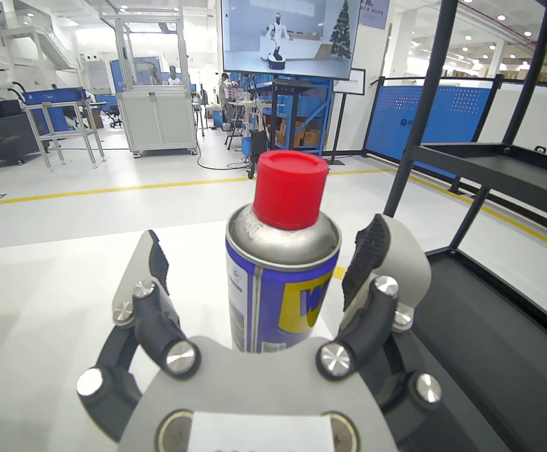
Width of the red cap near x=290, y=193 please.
That'd be about 3.2 cm.
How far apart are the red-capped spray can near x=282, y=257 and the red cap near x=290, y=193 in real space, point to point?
Roughly 2.9 cm.
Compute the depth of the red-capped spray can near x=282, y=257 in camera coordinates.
About 9.3 cm.
